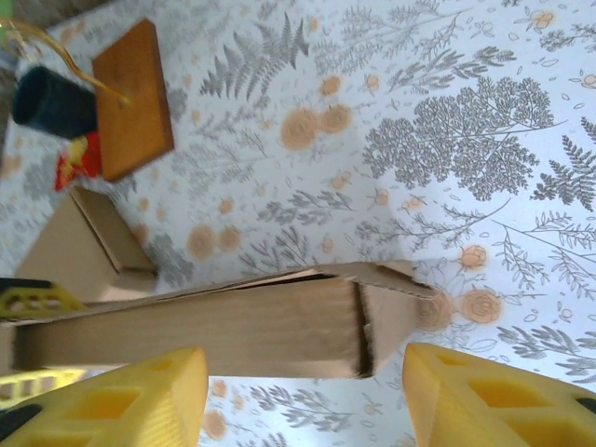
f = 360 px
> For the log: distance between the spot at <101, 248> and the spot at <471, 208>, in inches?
15.7 inches.
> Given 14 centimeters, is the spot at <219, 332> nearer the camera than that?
No.
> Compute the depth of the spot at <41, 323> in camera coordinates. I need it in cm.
26.0 centimeters.
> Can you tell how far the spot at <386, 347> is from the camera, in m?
0.186 meters.
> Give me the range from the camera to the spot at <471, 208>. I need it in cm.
30.2 centimeters.
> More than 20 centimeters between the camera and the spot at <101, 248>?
Yes.
